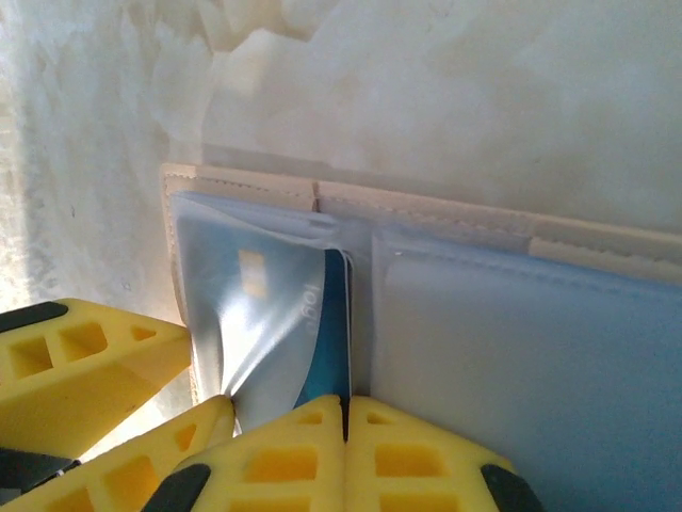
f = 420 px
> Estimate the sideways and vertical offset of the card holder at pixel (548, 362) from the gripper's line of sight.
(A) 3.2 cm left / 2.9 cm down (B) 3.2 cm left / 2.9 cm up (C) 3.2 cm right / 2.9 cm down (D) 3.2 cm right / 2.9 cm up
(D) 3.2 cm right / 2.9 cm up
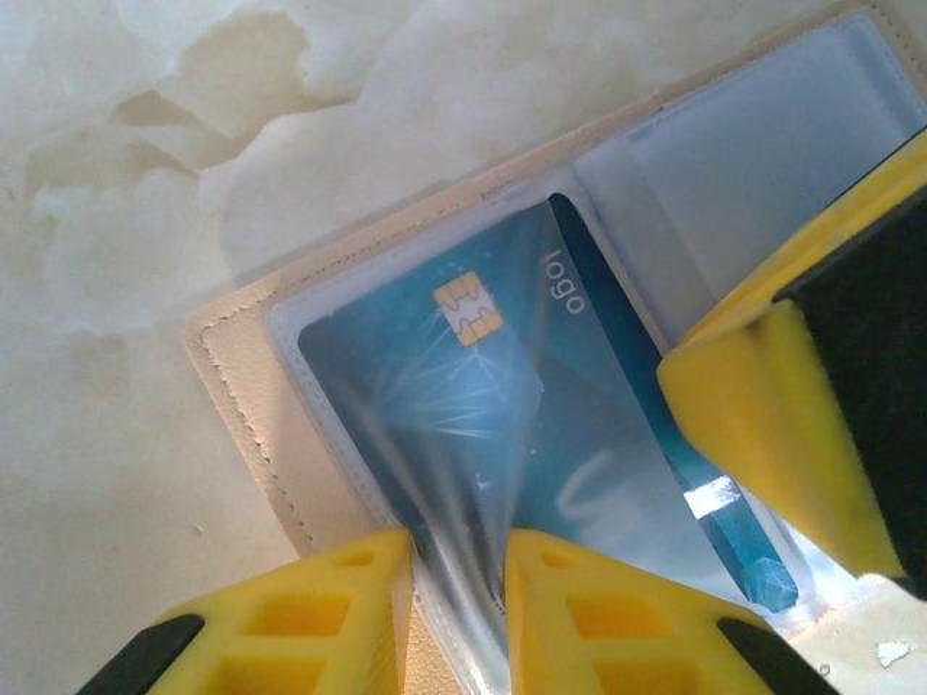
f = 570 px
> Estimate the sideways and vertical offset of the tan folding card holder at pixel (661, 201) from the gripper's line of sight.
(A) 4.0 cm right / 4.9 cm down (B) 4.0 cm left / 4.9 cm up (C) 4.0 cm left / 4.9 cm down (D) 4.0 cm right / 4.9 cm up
(D) 4.0 cm right / 4.9 cm up
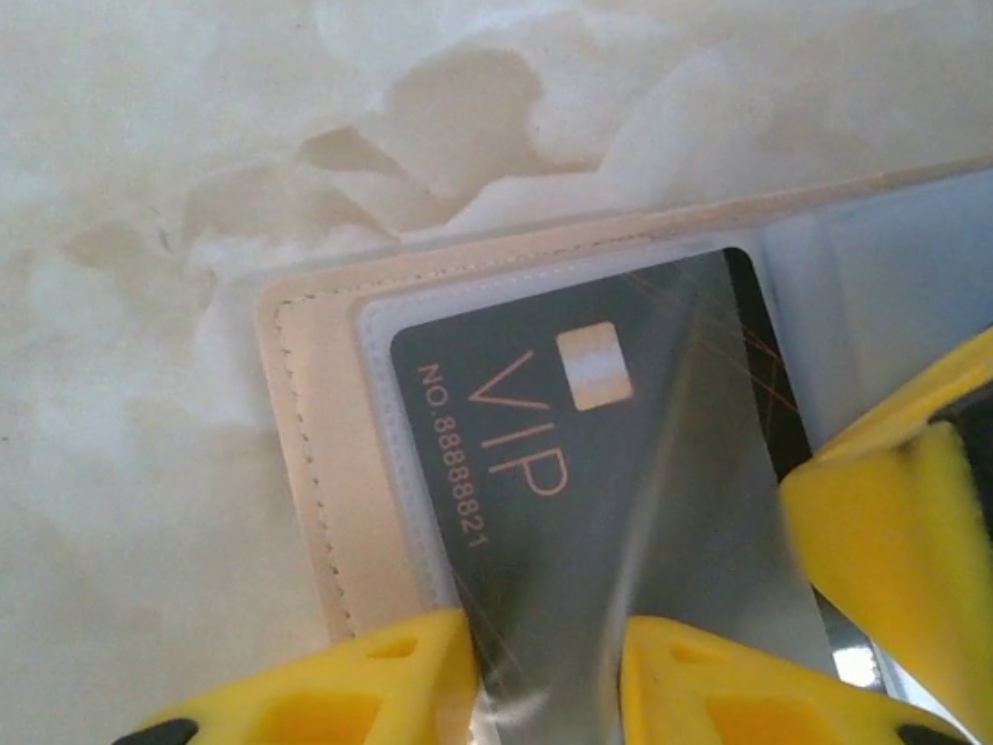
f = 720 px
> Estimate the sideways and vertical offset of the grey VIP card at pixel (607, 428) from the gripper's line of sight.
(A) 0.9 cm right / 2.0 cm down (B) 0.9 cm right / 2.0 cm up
(B) 0.9 cm right / 2.0 cm up
